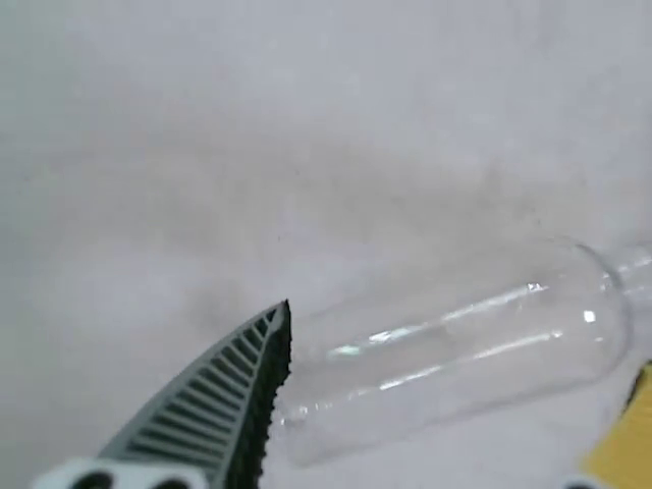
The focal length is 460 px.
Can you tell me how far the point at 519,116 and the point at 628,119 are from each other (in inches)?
1.21

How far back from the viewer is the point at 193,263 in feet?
0.481

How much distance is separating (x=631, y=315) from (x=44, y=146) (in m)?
0.191

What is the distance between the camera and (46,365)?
16.3 centimetres

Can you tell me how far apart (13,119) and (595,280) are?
18.2 centimetres

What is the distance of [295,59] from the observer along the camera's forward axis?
4.83 inches

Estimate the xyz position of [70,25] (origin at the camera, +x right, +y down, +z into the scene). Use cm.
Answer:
(-6.7, -5.8, 12.0)

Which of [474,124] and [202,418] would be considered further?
[474,124]

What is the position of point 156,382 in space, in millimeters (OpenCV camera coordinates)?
(-61, 49, 165)

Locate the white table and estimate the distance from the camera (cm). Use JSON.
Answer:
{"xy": [307, 122], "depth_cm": 12.9}

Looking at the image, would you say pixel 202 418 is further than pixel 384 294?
No

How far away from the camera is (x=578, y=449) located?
17.8 cm

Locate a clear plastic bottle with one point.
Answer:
(458, 351)

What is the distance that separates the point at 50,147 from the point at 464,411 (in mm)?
162

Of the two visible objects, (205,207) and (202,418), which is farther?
(205,207)

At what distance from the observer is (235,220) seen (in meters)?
0.141

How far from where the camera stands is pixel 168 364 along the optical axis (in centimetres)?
16.2

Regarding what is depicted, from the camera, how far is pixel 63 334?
158 millimetres

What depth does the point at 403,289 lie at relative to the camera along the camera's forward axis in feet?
0.492
